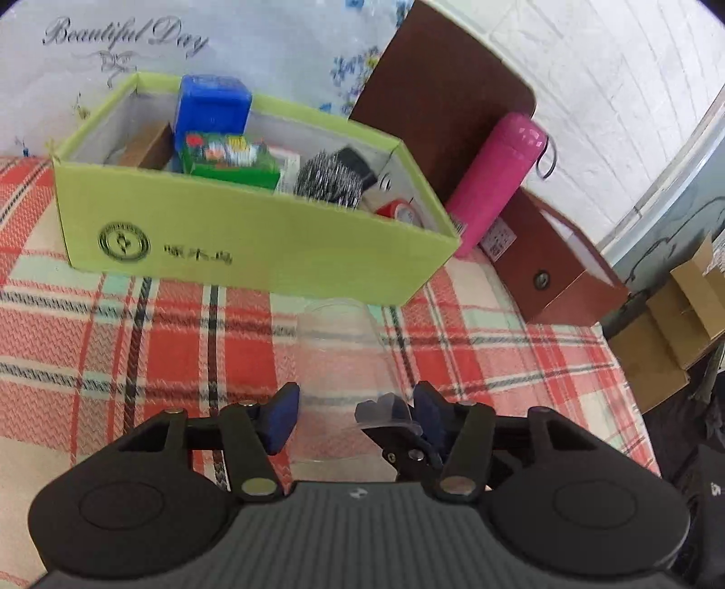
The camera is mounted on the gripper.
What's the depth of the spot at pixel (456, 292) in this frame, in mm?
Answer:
Estimated at 363 millimeters.
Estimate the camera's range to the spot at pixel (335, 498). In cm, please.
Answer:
Around 6 centimeters.
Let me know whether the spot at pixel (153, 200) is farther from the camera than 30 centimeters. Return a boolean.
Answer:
false
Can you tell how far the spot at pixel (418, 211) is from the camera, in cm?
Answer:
29 centimeters.
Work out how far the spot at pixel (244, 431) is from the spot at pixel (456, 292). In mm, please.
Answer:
About 319 millimeters apart.
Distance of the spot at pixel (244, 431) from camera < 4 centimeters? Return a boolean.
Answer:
false
